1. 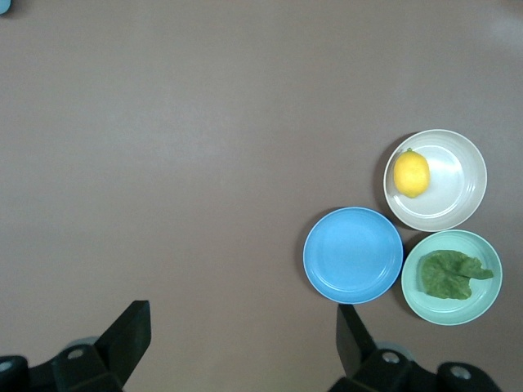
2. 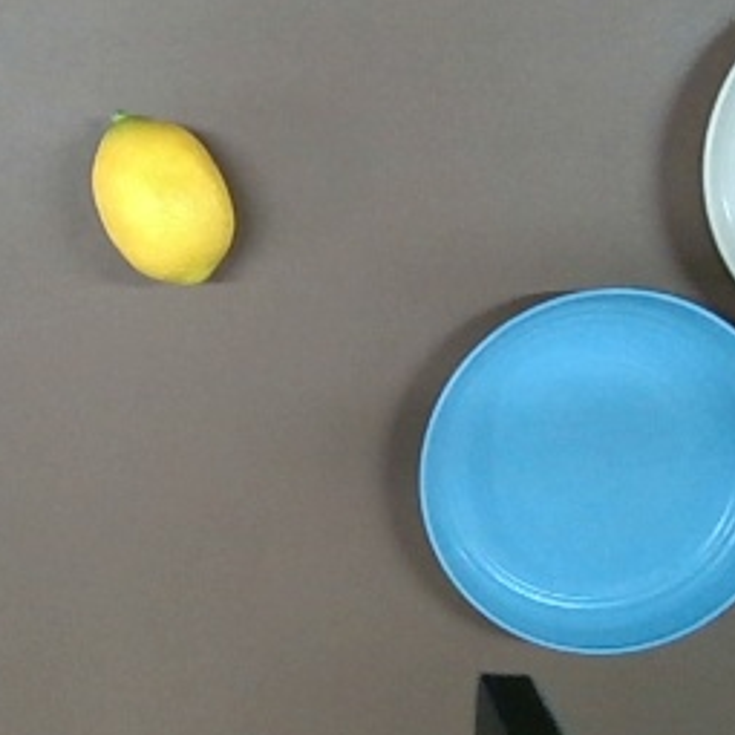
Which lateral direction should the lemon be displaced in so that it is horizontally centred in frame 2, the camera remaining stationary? Right
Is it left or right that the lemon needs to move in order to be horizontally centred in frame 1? Left
